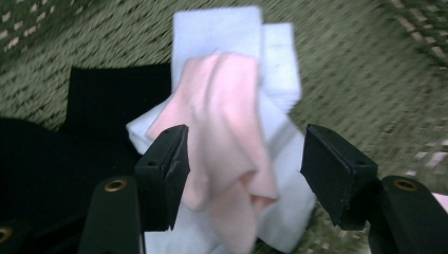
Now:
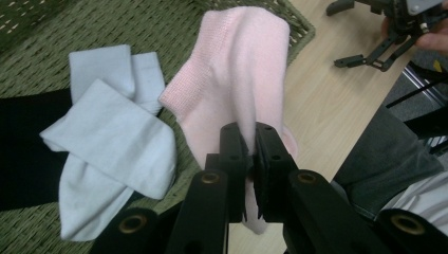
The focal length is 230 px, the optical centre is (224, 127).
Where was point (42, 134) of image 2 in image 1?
[130, 126]
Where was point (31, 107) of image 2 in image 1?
[114, 84]
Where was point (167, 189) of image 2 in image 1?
[301, 239]
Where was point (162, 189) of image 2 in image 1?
[294, 238]
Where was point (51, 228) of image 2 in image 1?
out of view
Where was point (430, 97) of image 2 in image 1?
out of view
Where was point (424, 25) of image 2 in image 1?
out of view
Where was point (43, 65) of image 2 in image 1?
[137, 28]
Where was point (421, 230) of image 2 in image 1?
on the gripper
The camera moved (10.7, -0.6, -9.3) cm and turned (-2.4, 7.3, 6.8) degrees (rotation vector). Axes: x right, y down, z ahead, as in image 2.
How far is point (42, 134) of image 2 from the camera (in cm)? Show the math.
Match in image 1: (130, 126)
Lens distortion: small
Corrected for the turn = (130, 126) rotated by (2.4, -7.3, -6.8) degrees = (94, 130)
Shift in x = 94 - 42 = 52 px
Pixels from centre = 94 - 224 = -130 px
Depth = (focal length * move right - pixels from centre * move ahead) / shift = (230 * 10.7 - (-130) * (-9.3)) / 52 = (2461 - 1209) / 52 = 1252 / 52 = 24.1 cm
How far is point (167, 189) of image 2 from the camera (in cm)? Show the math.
Match in image 1: (301, 239)
Lens distortion: small
Corrected for the turn = (301, 239) rotated by (2.4, -7.3, -6.8) degrees = (280, 216)
Shift in x = 280 - 167 = 113 px
Pixels from centre = 280 - 224 = 56 px
Depth = (focal length * move right - pixels from centre * move ahead) / shift = (230 * 10.7 - 56 * (-9.3)) / 113 = (2461 - (-520.8)) / 113 = 2981.8 / 113 = 26.4 cm
